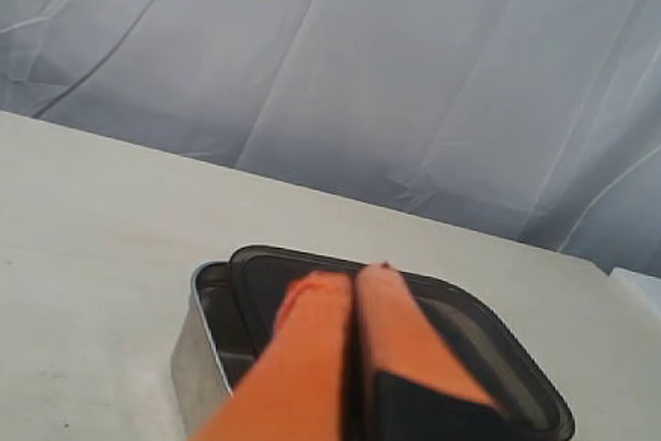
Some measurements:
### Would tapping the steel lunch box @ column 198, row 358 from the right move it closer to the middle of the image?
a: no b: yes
a

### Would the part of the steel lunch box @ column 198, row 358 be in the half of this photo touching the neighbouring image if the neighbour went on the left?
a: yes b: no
a

